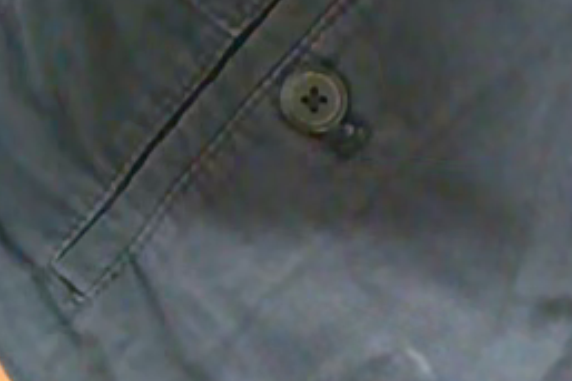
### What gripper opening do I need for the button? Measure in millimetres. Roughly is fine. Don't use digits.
Fifteen millimetres.

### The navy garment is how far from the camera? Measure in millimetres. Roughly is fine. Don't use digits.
One hundred sixty-six millimetres.

